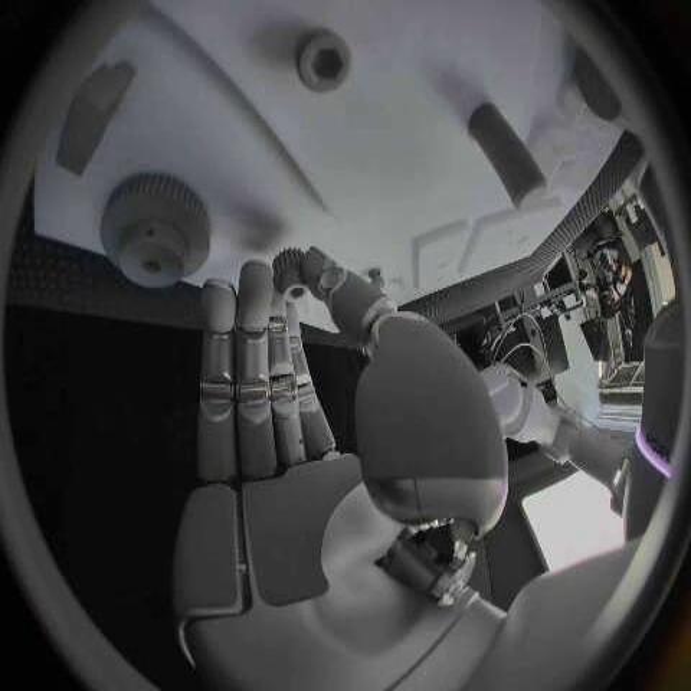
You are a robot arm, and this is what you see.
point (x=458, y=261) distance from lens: 19.6 cm.
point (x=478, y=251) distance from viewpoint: 18.5 cm.
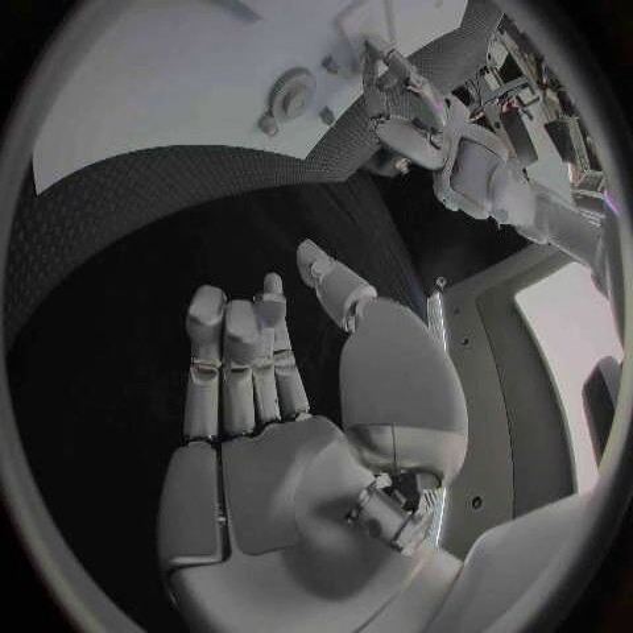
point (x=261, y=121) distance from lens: 15.9 cm.
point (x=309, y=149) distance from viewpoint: 30.1 cm.
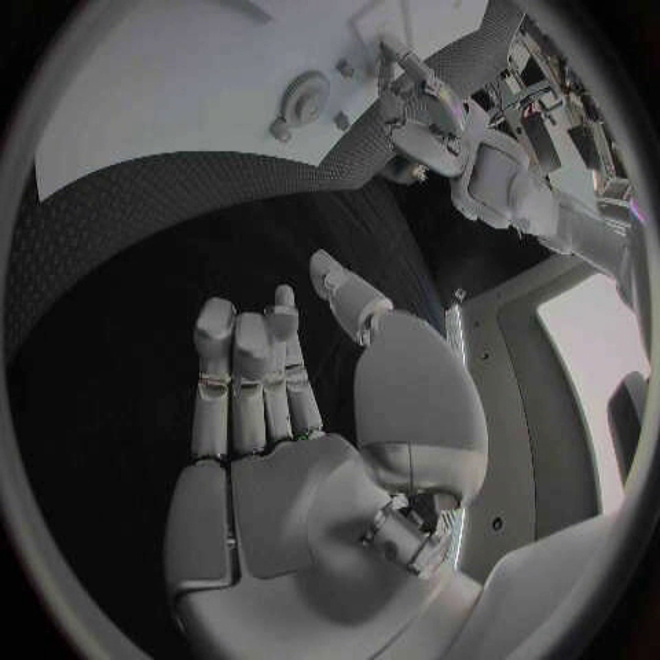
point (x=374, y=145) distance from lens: 39.2 cm.
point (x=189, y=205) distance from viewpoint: 17.2 cm.
